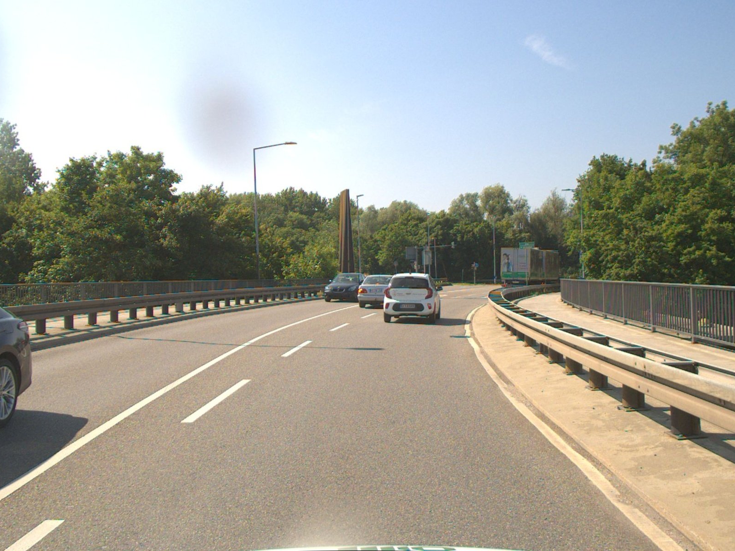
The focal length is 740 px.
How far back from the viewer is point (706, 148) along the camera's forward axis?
69987mm

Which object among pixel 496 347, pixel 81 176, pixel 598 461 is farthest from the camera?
pixel 81 176

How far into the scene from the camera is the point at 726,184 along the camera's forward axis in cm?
5856

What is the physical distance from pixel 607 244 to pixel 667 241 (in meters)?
5.87

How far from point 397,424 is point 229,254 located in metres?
37.0

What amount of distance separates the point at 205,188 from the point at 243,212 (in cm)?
275

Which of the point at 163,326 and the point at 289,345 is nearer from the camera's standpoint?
the point at 289,345

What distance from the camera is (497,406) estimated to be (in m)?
8.76

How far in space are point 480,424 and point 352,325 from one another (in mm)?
14120

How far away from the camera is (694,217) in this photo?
176ft

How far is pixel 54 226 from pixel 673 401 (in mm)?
41426

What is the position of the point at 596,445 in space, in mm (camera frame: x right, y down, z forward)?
(2008, 1423, 6560)

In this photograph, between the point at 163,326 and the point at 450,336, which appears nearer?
the point at 450,336

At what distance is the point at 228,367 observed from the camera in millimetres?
12174

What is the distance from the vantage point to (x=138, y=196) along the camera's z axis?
4419 centimetres

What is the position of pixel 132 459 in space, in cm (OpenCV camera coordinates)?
(-198, 148, 622)

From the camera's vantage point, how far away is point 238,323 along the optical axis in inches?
893

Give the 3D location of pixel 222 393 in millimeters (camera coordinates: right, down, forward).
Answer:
(-1874, 1453, 9576)

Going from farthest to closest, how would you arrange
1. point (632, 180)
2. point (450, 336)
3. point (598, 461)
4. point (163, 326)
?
point (632, 180)
point (163, 326)
point (450, 336)
point (598, 461)

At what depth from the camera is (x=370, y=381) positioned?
10787 millimetres

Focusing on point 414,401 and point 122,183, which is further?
point 122,183

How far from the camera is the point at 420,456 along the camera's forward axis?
20.8 ft

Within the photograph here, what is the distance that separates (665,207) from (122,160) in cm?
4011
